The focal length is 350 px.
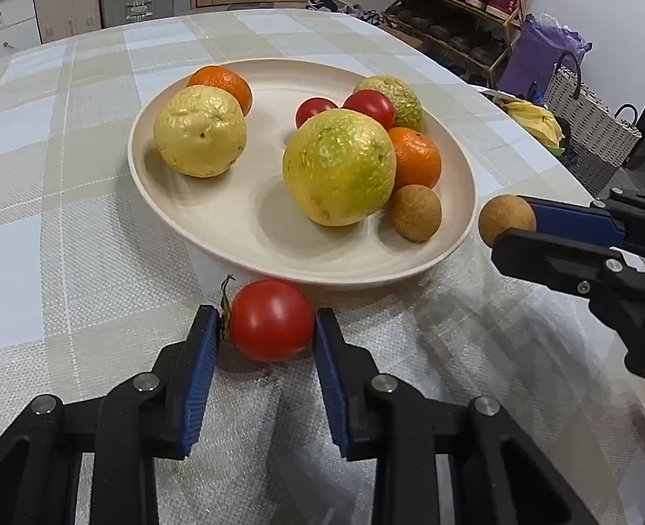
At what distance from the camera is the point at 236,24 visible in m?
0.34

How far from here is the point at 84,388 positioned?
0.10 meters

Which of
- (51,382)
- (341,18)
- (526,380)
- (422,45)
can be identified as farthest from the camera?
(422,45)

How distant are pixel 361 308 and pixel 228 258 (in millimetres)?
65

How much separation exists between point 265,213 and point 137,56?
9.45 inches

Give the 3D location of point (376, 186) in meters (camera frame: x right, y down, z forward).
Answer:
(0.023, -0.031, 0.142)

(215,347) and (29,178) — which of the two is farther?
(29,178)

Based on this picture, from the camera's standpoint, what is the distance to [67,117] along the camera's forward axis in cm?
18.6

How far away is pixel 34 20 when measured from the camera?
793 millimetres

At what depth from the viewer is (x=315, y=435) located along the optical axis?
11.7cm

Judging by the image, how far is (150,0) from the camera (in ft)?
3.47

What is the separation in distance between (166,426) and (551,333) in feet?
0.65

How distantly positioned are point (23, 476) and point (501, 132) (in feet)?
1.29

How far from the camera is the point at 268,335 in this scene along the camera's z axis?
10.7 cm

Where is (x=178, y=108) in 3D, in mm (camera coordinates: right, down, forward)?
(-64, -69, 137)

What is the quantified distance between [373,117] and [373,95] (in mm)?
15

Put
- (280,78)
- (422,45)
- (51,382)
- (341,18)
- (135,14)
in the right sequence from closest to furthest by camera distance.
1. (51,382)
2. (280,78)
3. (341,18)
4. (135,14)
5. (422,45)

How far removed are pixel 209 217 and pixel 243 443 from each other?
10.3 centimetres

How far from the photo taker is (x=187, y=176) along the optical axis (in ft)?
0.56

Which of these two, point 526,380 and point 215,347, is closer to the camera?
point 215,347

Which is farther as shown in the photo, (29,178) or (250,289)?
(29,178)

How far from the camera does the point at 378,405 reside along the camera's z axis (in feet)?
0.26

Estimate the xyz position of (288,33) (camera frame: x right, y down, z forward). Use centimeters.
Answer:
(-3.1, -26.7, 34.5)
